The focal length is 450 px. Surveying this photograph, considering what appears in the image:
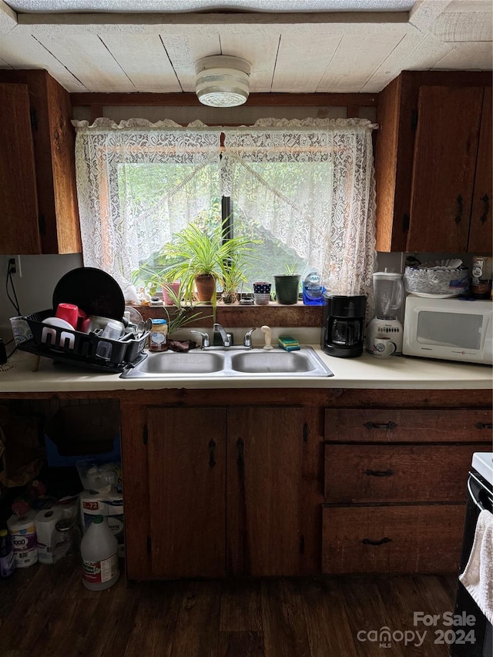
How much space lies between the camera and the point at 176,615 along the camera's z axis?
171 centimetres

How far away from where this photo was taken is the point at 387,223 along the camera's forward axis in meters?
2.08

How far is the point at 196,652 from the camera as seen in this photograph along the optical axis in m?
1.55

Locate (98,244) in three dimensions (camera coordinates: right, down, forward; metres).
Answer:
(-0.74, -0.42, 2.25)

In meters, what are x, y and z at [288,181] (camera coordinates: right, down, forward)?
(0.21, -0.73, 2.21)

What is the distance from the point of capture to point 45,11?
1.46 metres

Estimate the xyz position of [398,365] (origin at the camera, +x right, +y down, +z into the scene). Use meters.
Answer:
(0.66, 0.16, 1.94)

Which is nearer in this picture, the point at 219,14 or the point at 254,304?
the point at 219,14

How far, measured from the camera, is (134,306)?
228 centimetres

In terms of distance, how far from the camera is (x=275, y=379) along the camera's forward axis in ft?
5.71

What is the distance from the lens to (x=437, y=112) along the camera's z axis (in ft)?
6.19

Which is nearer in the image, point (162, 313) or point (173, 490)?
point (173, 490)

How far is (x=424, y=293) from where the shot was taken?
6.59ft

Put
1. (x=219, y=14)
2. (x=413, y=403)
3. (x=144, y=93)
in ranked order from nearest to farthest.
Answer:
(x=219, y=14)
(x=413, y=403)
(x=144, y=93)

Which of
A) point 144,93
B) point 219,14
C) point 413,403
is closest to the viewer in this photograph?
point 219,14

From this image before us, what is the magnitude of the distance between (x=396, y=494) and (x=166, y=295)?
1.41 metres

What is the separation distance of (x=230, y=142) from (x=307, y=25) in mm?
741

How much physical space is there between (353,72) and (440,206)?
0.69 meters

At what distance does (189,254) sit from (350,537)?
1468mm

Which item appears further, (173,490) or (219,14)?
(173,490)

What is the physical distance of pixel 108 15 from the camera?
1.46 metres

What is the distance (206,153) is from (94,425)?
1.47 meters

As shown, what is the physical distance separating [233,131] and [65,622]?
7.18ft
